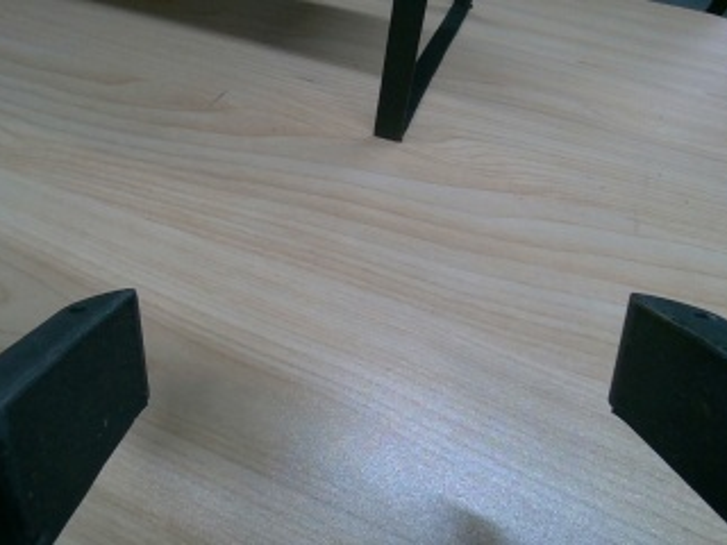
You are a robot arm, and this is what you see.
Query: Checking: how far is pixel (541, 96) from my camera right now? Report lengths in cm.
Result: Pixel (541, 96) sits about 23.1 centimetres away.
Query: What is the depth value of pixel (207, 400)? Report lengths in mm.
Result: Its depth is about 105 millimetres.
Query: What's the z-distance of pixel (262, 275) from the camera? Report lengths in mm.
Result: That's 132 millimetres.
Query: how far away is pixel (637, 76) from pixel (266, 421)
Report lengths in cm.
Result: Estimated: 26.0 centimetres.
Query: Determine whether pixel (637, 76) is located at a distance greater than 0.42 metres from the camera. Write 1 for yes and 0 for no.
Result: 0
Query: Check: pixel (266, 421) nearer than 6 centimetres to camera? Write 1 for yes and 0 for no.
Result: 0
